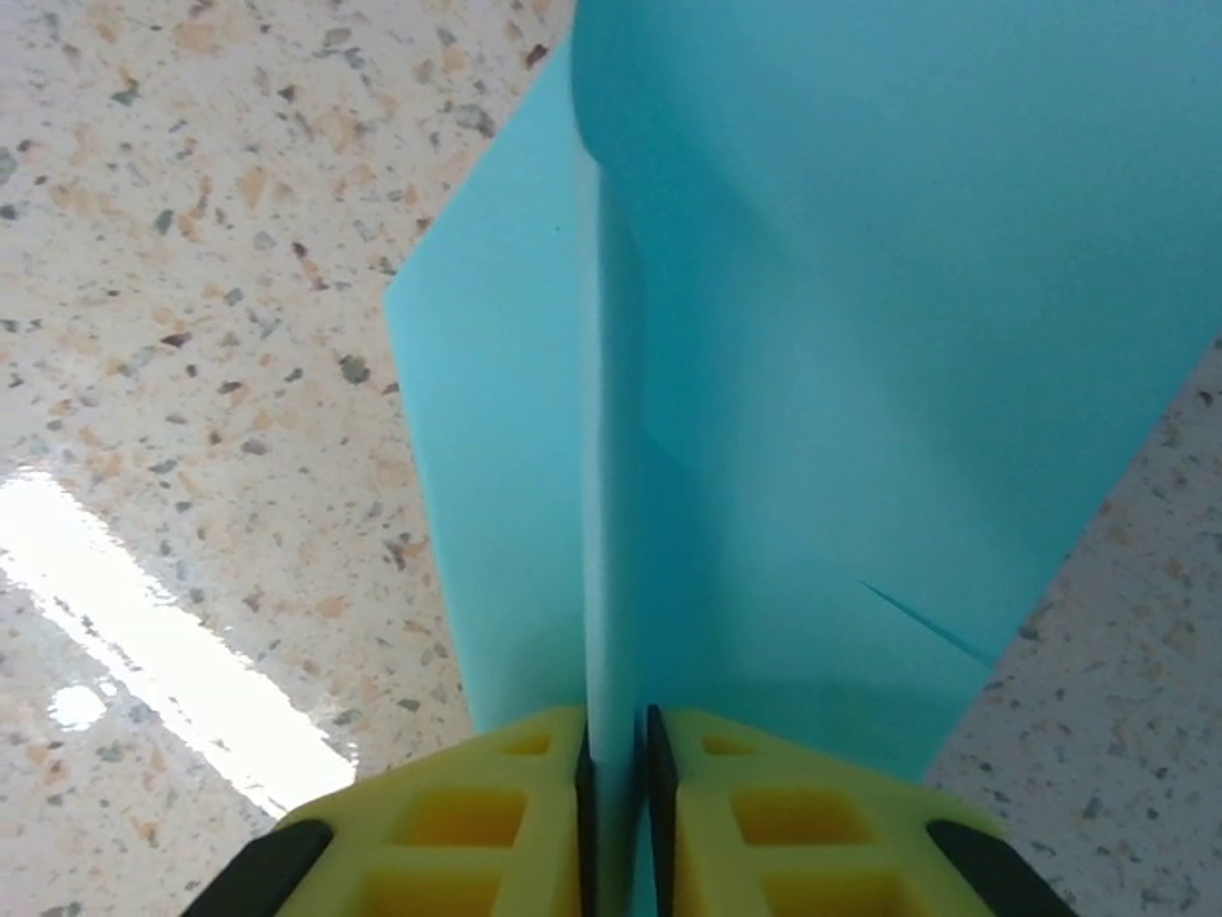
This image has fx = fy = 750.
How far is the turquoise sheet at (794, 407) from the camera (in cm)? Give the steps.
Actual span ≈ 10.3 cm
Edges: (407, 407), (1159, 407)
Span in the image = 1159 − 407 = 752 px
Depth = focal length × actual span / span in the image = 750 × 10.3 / 752 = 10.3 cm
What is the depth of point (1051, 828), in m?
0.103
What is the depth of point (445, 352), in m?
0.098
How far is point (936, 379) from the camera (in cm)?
10.0
